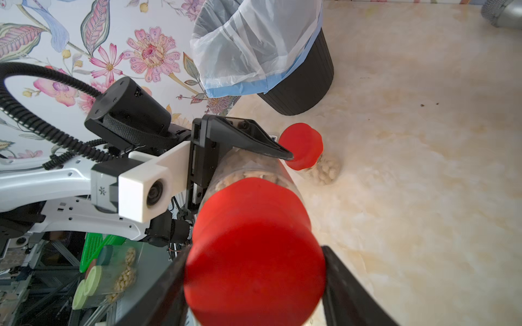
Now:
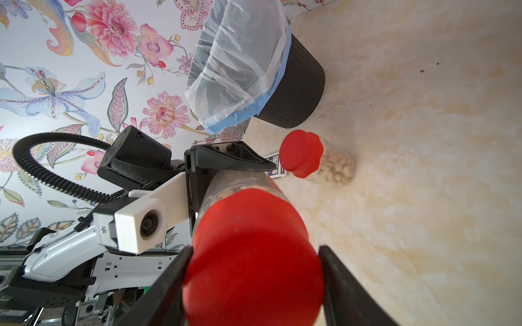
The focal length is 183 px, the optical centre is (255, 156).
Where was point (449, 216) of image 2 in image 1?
[405, 233]
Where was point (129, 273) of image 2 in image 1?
[85, 218]
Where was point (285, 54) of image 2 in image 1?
[311, 41]
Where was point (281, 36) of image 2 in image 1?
[314, 20]
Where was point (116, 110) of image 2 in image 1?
[93, 28]
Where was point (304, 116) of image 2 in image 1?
[303, 108]
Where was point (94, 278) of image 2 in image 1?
[43, 216]
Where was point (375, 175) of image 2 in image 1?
[355, 184]
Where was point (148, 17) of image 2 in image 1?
out of view
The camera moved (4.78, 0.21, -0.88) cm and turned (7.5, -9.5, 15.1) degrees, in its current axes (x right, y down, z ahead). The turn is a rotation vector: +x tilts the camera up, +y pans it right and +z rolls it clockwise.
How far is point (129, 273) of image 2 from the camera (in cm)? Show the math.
Same point in image 1: (85, 218)
Lens distortion: small, but non-square pixels can throw off triangulation
Estimated depth ≈ 38.7 cm
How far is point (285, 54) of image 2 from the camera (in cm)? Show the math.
Same point in image 1: (311, 41)
Lens distortion: small, but non-square pixels can throw off triangulation
Estimated depth ≈ 33.3 cm
